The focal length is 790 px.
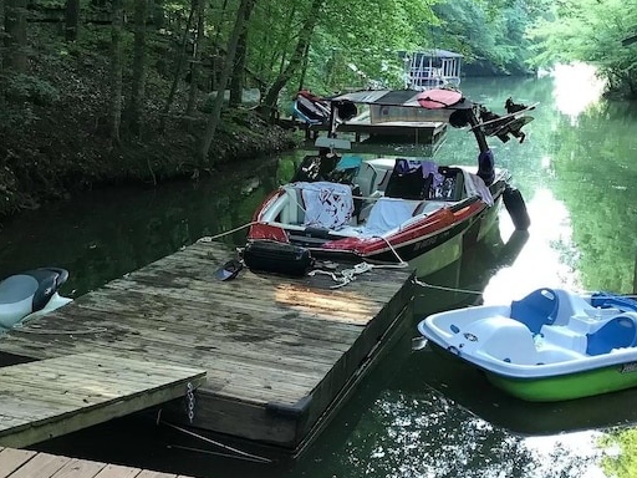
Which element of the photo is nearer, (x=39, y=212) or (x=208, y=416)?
(x=208, y=416)

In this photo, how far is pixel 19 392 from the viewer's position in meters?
4.09

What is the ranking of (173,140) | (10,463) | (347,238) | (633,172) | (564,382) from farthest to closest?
1. (633,172)
2. (173,140)
3. (347,238)
4. (564,382)
5. (10,463)

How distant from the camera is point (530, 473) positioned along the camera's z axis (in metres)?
5.21

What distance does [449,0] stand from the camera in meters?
42.9

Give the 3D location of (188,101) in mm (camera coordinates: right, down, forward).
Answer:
(-2721, -2875, 16486)

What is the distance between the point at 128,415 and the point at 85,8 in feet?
51.3

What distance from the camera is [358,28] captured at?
17940mm

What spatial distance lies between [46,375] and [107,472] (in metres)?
1.56

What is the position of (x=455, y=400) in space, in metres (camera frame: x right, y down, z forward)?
(1.09, 1.28, 6.28)

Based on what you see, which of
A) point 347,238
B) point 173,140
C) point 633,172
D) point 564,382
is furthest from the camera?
point 633,172

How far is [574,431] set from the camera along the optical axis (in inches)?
231

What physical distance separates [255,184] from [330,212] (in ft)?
20.1

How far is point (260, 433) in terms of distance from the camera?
478cm

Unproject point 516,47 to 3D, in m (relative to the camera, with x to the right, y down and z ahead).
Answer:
(14.18, -13.65, 57.30)

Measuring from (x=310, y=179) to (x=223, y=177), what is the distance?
222 inches

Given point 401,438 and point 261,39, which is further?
point 261,39

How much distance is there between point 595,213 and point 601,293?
268 inches

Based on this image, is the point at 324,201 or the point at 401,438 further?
the point at 324,201

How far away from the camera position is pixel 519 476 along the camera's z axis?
5.16 metres

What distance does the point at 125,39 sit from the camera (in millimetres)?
15009

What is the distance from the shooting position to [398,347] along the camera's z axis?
7.32 metres

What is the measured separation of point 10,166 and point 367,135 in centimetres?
1401
